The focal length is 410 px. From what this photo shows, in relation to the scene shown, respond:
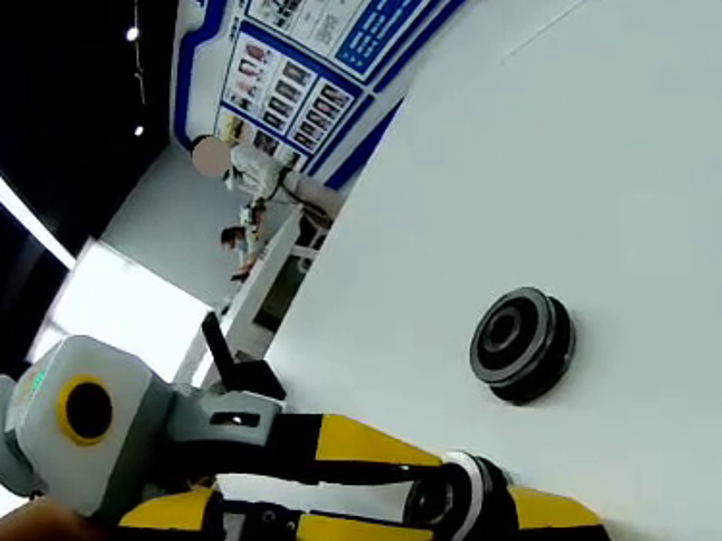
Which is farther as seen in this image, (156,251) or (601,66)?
(156,251)

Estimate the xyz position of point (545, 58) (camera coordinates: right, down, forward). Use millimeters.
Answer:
(165, -195, 305)

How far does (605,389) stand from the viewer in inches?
4.37

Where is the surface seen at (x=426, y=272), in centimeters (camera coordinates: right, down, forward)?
(4.7, 0.1, 28.9)

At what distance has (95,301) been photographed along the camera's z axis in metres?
3.511

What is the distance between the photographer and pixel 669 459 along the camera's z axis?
0.077 meters

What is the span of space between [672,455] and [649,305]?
0.174 feet

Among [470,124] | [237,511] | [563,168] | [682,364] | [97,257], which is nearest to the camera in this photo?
[682,364]

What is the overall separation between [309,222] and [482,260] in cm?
207.4

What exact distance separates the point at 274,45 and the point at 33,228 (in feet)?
7.405

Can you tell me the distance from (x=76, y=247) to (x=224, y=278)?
5.550 ft

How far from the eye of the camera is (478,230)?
253mm

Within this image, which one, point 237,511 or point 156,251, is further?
point 156,251

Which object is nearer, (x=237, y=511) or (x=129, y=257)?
(x=237, y=511)

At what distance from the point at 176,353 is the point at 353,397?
13.069 feet

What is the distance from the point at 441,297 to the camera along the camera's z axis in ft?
0.813

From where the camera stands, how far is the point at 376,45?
230.6 cm

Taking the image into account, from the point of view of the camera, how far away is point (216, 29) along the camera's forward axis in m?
2.534

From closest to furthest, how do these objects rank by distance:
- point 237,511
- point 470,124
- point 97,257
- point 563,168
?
point 237,511
point 563,168
point 470,124
point 97,257

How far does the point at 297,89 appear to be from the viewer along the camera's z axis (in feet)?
9.461

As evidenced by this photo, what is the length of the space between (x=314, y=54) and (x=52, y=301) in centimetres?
342.7

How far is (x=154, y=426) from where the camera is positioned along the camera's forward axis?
0.463 ft

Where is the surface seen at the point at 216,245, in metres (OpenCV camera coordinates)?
(-1.532, -0.283, 4.136)
